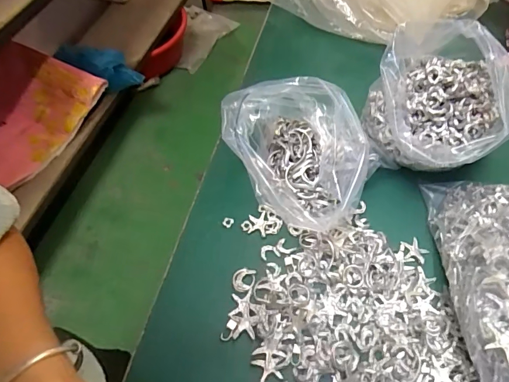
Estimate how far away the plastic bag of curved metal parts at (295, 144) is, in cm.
39.5
